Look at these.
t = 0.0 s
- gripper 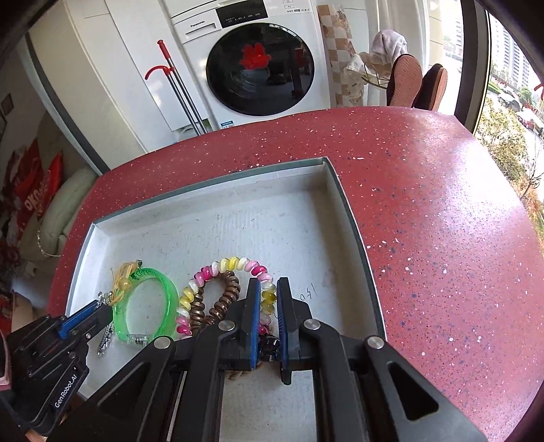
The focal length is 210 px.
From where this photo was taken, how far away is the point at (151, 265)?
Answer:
7.2 in
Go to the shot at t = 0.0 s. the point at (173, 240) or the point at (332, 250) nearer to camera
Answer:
The point at (332, 250)
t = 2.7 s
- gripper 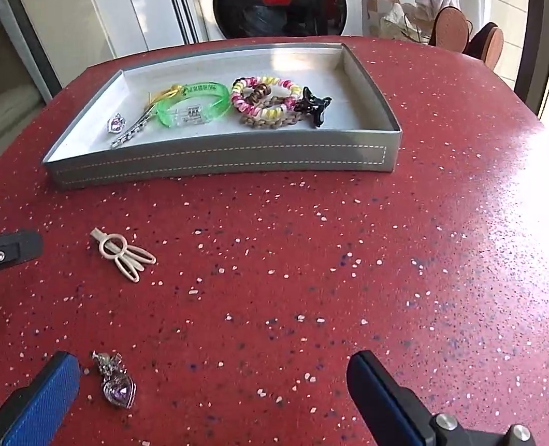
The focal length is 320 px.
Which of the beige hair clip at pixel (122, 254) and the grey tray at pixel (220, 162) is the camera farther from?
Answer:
The grey tray
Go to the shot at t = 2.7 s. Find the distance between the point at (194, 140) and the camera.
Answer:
8.3 in
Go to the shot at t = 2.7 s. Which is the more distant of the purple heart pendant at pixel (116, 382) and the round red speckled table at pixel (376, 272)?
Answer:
The round red speckled table
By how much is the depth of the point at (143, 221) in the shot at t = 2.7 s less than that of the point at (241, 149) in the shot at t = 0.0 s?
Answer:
1.7 in
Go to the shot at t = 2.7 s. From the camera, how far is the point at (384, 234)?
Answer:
7.6 in
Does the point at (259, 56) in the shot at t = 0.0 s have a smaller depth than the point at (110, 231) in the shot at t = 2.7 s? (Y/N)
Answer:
N
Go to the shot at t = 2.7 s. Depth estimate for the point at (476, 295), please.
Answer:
6.4 in
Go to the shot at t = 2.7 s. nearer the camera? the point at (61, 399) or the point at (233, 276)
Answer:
The point at (61, 399)
